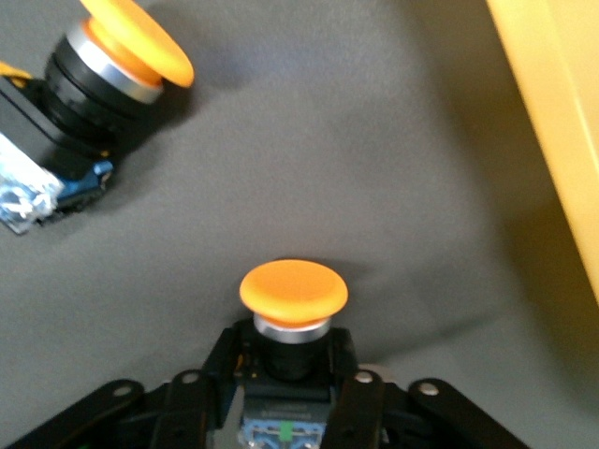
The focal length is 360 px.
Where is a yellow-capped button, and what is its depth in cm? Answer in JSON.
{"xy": [292, 291], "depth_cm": 13.0}
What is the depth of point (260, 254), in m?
0.149
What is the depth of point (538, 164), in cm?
14.2
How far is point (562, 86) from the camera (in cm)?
10.9
